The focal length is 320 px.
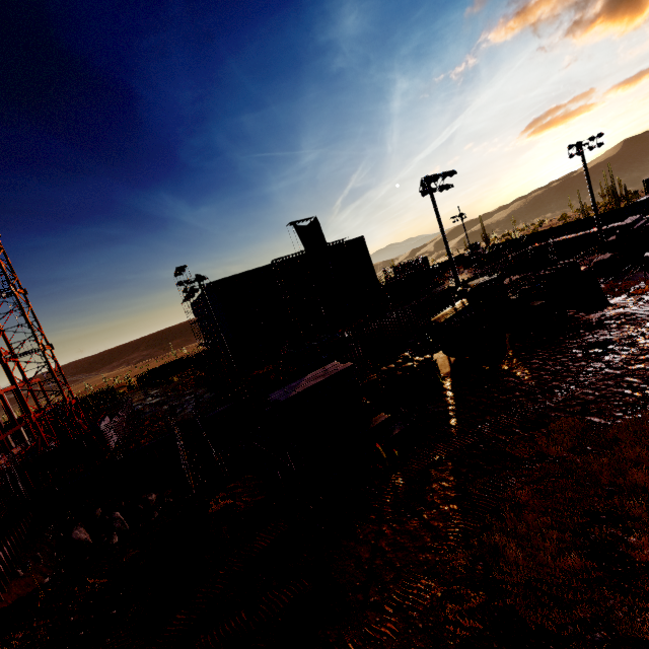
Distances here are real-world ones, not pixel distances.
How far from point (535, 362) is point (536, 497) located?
9.16 meters

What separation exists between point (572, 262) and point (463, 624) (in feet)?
100

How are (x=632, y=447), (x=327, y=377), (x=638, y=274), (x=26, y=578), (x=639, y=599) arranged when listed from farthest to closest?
(x=638, y=274) > (x=26, y=578) > (x=327, y=377) > (x=632, y=447) > (x=639, y=599)

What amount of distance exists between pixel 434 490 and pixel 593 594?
4309 millimetres

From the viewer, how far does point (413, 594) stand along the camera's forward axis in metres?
7.24

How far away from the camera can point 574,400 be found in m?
12.0

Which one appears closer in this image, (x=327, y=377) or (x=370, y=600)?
(x=370, y=600)

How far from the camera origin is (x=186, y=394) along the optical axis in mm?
38906

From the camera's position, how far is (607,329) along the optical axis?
1664 centimetres

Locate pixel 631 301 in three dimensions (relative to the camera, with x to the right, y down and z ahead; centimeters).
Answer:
(1799, -134, 1903)

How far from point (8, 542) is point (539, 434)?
1066 inches

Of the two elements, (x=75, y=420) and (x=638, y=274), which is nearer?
(x=638, y=274)

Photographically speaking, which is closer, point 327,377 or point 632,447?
point 632,447

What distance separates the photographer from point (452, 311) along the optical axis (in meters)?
17.8

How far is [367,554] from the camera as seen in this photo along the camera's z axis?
8.67m

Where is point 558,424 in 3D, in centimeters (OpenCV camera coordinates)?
(772, 330, 1072)

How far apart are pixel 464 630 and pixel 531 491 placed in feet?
12.9

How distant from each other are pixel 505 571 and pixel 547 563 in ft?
2.81

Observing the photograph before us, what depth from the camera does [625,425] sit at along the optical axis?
970 cm

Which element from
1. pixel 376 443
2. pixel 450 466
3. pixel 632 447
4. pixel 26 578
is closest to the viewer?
pixel 632 447

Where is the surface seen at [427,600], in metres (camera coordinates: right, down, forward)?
(2.23, 5.98, 7.02)

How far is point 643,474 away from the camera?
26.1 ft

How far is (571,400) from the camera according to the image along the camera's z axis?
1205 cm
